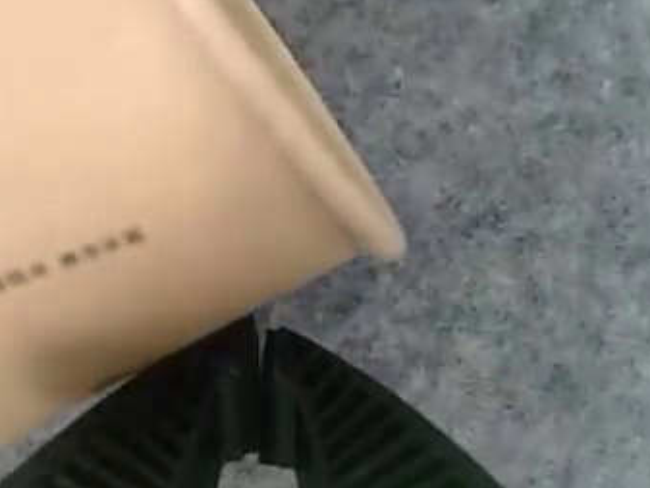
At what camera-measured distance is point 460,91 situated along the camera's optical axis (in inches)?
5.71

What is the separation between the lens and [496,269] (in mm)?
148

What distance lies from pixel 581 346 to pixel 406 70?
56 mm

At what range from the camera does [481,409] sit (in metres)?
0.15

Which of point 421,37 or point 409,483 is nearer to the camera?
point 409,483

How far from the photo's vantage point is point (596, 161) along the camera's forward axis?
0.15 meters

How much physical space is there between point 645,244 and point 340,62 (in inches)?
2.38

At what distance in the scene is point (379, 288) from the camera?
14.6cm

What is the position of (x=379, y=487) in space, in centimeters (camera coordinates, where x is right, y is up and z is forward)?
(0.6, -2.7, 9.8)

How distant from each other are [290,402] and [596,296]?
0.203 ft

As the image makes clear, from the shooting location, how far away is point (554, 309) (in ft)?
0.49

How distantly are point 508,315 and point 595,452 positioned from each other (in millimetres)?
28

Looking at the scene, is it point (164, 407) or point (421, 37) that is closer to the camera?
point (164, 407)

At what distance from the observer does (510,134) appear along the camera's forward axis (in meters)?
0.15

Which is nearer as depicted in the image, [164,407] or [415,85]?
[164,407]

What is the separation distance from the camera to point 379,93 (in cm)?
14.4

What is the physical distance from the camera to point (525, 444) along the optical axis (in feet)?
0.49

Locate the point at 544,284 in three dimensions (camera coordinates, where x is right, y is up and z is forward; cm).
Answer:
(3.7, -0.7, 14.8)

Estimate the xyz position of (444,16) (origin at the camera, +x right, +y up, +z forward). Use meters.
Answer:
(0.020, 0.038, 0.144)

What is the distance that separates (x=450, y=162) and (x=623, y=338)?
0.04m
